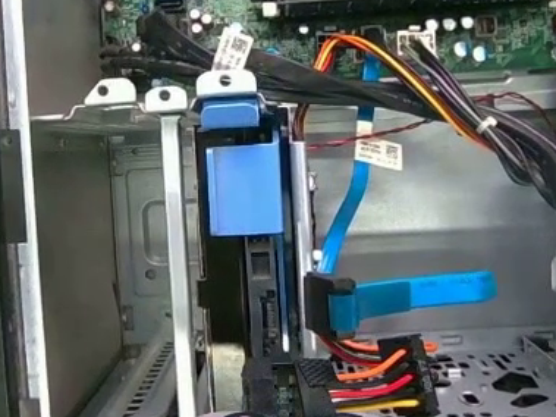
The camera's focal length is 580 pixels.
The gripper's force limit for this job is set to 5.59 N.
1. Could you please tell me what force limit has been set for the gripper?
The gripper's force limit is set to 5.59 N.
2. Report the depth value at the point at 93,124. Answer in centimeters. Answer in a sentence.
In this image, the depth of the point at 93,124 is roughly 20.3 centimeters.
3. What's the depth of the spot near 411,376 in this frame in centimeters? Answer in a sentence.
From the lens, the spot near 411,376 is about 18.4 centimeters away.
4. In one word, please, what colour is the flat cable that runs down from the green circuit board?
Blue
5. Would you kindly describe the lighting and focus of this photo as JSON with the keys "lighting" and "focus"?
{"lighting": "bright enough to see clearly", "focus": "slightly soft"}
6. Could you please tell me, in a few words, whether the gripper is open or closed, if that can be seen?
Can't tell from this view
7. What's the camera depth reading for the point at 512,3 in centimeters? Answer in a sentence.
The distance between the lens and the point at 512,3 is 30.1 centimeters.
